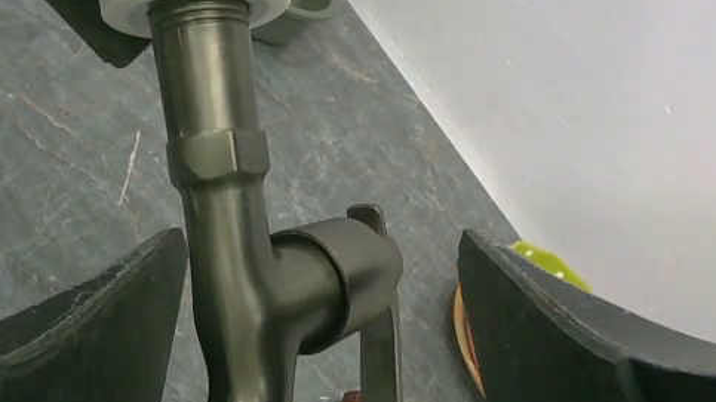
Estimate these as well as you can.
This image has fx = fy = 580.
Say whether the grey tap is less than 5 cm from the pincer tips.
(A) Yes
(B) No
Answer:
A
